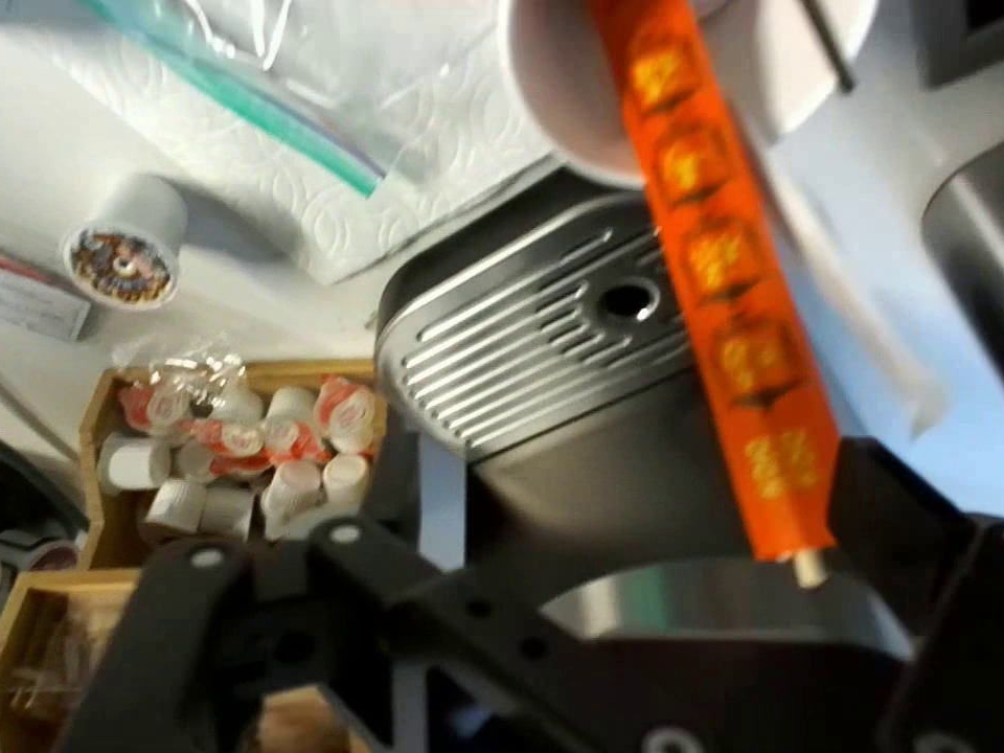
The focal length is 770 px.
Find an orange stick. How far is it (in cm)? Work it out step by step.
Position in the image: (750, 343)
Opposite edges: (673, 284), (774, 253)
Size in pixels = √((774 - 673)² + (284 - 253)²) = 106 px
Real size ≈ 2.6 cm
Distance = focal length · real size / size in pixels = 770 · 2.6 / 106 = 18.9 cm
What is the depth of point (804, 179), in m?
0.36
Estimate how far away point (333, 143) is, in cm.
32.0
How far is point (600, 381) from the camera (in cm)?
41.4
